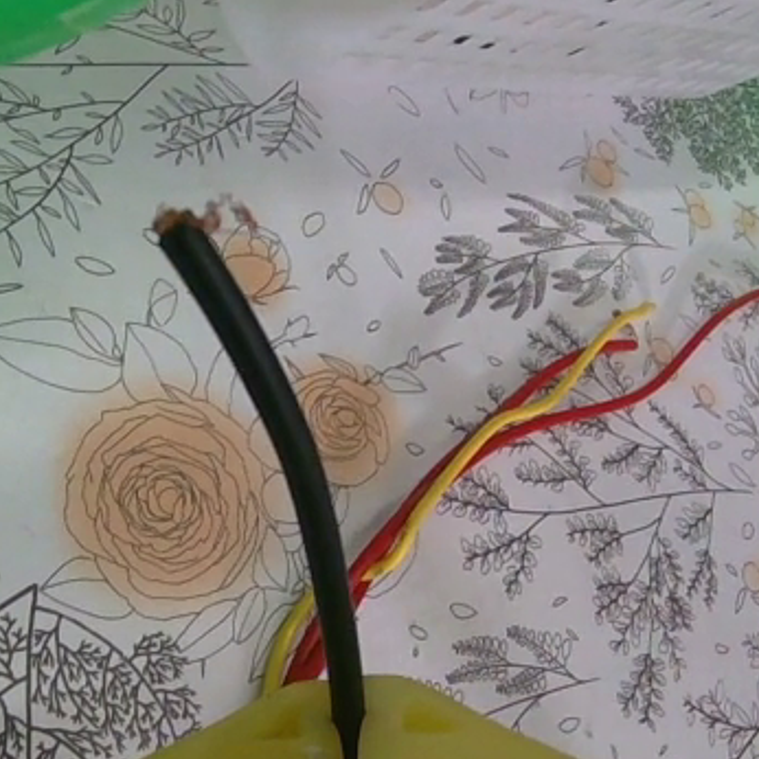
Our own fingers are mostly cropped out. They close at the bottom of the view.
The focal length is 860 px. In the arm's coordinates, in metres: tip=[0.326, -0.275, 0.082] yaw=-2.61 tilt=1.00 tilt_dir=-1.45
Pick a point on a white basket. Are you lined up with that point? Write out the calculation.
White basket: pixel (314, 1)
Where the gripper would land if lowered straight down: (156, 754)
Gap right in the image ≈ 0.007 m
Gap up in the image ≈ 0.141 m
Image right, in the arm's axes = (cos(yaw), sin(yaw)) = (cos(-2.61), sin(-2.61)) = (-0.862, -0.507)
Image up, in the arm's axes = (-sin(yaw), cos(yaw)) = (0.507, -0.862)
Move = gap right × image right + gap up × image up = 0.007 × (-0.862, -0.507) + 0.141 × (0.507, -0.862) = (0.065, -0.125) m
Goal = tip + move = (0.326, -0.275) + (0.065, -0.125) = (0.391, -0.400) m
Distance to move = √(0.065² + (-0.125)²) = 0.141 m
Lined up (within 0.02 m)? 0.141 ≥ 0.02, so no
